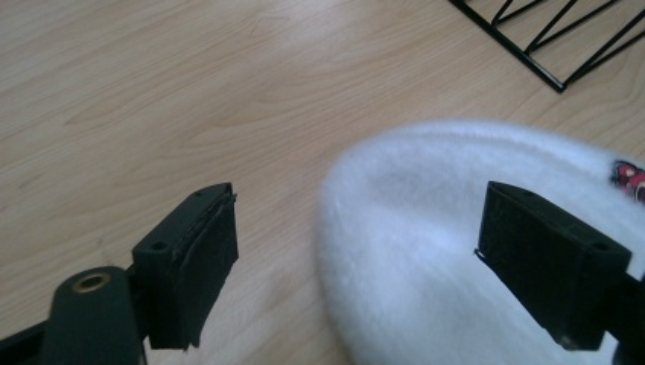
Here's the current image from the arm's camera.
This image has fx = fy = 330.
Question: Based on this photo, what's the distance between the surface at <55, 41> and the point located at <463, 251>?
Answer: 29.0 centimetres

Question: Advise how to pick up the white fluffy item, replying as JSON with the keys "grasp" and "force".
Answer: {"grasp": "pinch a raised edge of the soft material", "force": "gentle"}

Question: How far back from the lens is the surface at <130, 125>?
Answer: 19.5 centimetres

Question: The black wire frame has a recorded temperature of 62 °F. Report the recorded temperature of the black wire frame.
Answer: 62 °F

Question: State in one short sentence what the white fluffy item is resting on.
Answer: The white fluffy item is resting on a light wood-grain surface.

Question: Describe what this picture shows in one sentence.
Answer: Two black gripper jaws hover over a light wood-grain surface with a white fluffy item that has a small red patch at the right, and part of a black wire frame is visible in the top right corner.

